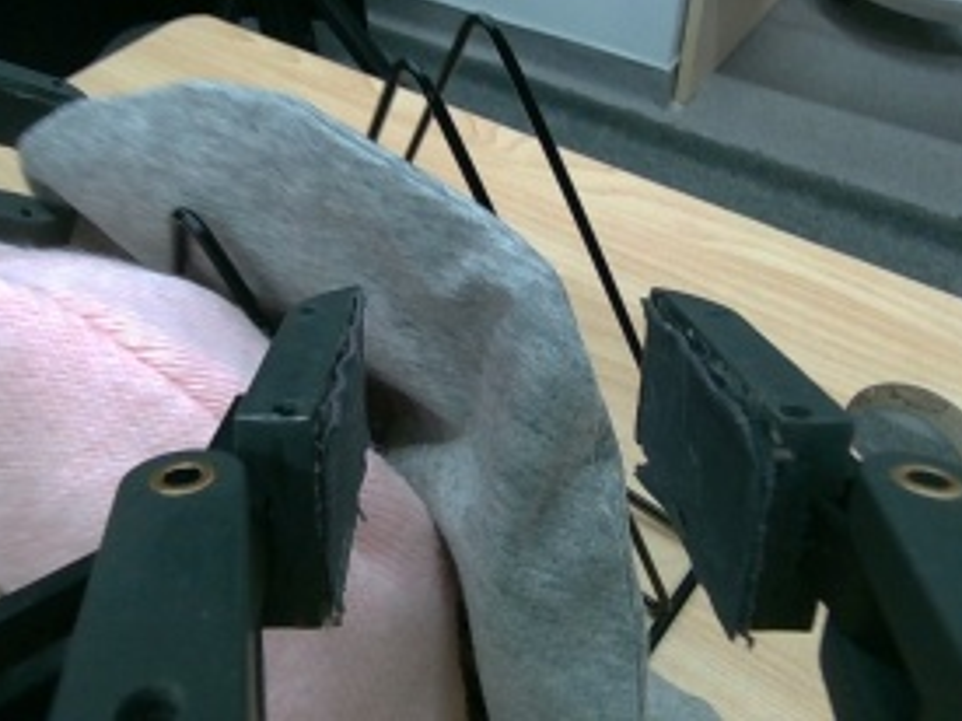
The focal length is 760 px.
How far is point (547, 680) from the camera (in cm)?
13.3
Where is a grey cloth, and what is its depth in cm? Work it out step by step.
Position in the image: (330, 218)
Edge pixels: (176, 90), (643, 634)
Size in pixels = sqrt((643 - 176)^2 + (634 - 90)^2) = 717 px
True size: about 13.2 cm
Distance from the camera = focal length * true size / size in pixels = 760 * 13.2 / 717 = 14.0 cm
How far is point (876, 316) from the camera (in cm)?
33.7
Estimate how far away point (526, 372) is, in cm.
12.2
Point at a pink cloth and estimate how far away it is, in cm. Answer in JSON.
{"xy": [26, 365], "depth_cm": 10.7}
